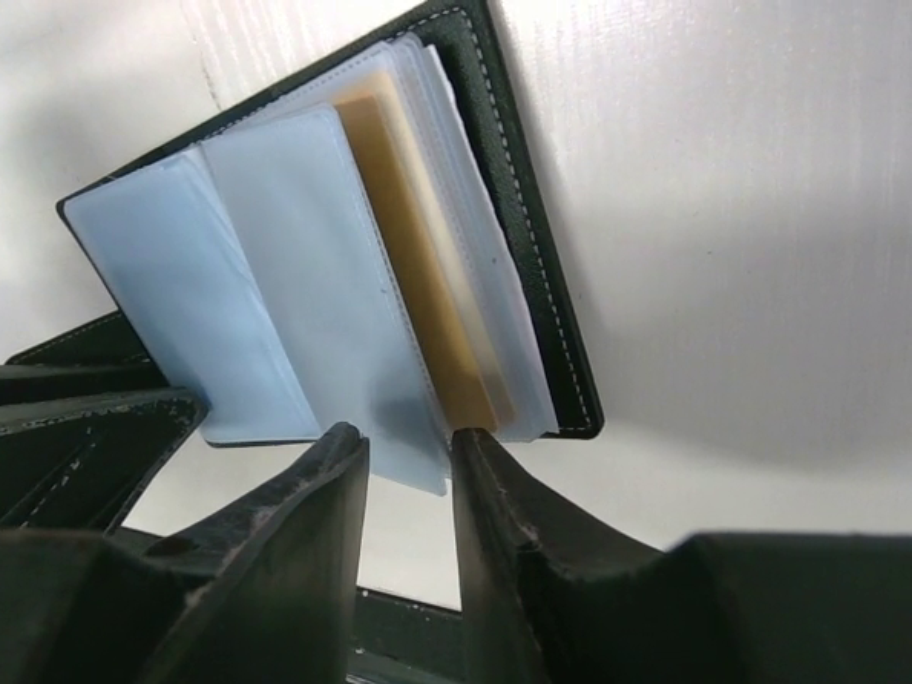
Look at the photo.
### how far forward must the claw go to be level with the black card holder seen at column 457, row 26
2 in

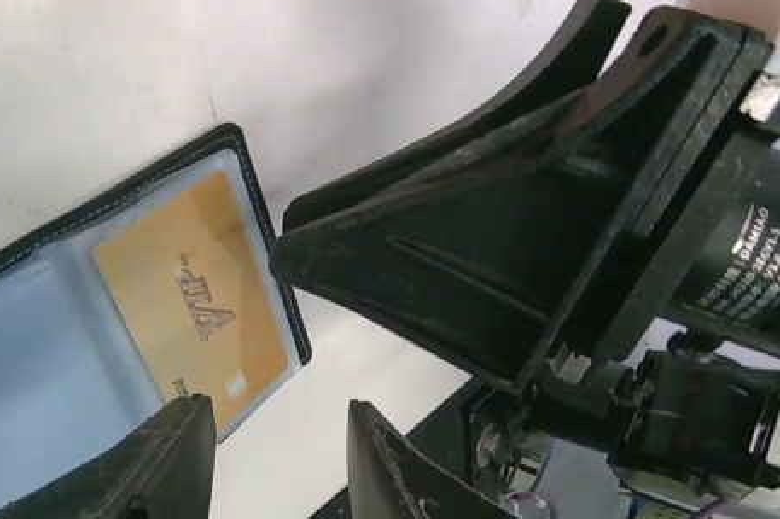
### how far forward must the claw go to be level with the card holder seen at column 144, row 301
2 in

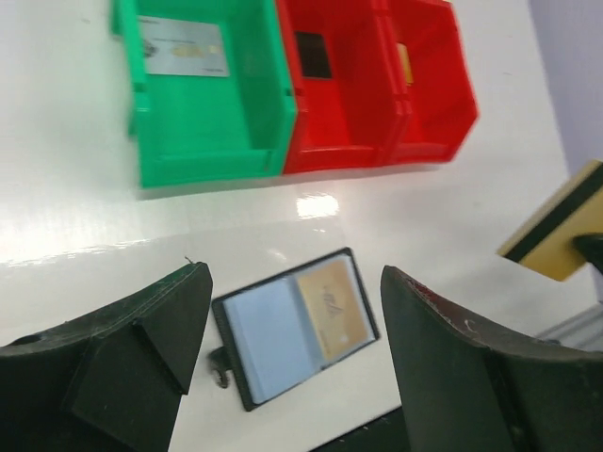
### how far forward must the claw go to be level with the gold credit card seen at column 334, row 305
4 in

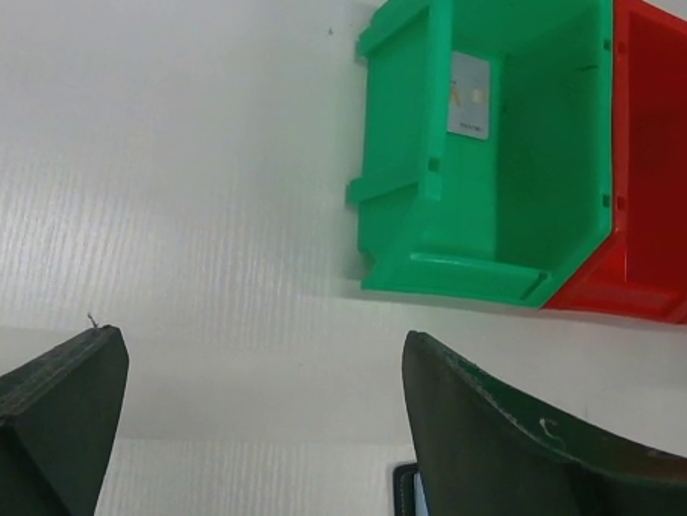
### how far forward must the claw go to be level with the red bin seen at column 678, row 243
7 in

